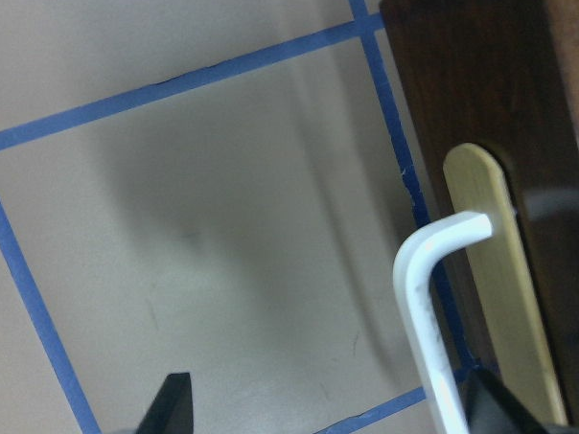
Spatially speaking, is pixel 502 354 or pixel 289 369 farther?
pixel 289 369

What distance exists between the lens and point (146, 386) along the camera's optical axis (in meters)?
0.27

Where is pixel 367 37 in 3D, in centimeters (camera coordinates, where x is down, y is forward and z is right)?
(-11.2, 27.8, 4.9)

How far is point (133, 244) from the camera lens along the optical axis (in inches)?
10.42

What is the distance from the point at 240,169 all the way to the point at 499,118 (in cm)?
15.3

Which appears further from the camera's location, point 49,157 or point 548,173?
point 49,157

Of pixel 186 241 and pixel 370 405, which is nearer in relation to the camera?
pixel 186 241

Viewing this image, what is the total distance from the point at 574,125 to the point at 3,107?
0.27m

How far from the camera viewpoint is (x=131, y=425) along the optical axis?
0.27 m

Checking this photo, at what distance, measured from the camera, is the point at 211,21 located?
262mm

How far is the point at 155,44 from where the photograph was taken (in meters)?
0.26

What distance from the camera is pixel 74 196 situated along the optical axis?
25.7 cm

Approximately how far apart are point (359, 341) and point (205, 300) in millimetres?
105

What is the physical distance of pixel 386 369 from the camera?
0.30m

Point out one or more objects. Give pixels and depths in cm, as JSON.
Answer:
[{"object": "white handle", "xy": [421, 309], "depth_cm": 16.3}]

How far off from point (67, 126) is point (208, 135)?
7.9 centimetres

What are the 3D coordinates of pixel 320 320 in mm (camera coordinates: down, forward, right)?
(67, 287, 20)

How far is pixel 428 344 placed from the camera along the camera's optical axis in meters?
0.16
